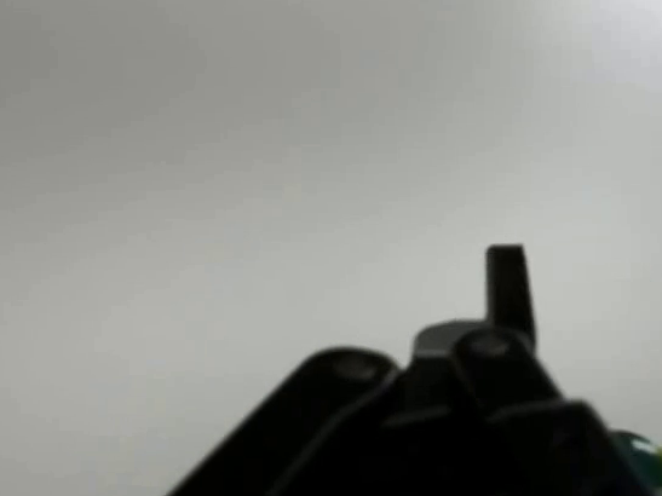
I need to know: is the spot at pixel column 121, row 414 over 60 cm from the camera? Answer: No.
How distant is the spot at pixel column 6, row 144 from the spot at pixel column 518, row 33 in centimeters? Just the number. Answer: 21.5
How far is the spot at pixel column 121, row 414 from the spot at pixel column 76, row 477 in centimeters? Just the number. Answer: 2.0
please estimate depth for the spot at pixel column 518, row 33
Answer in centimeters. Just the number. Answer: 38.8
Give the depth of the spot at pixel column 76, row 477 relative to the camera. Answer in centimeters. Just the number. Answer: 24.8
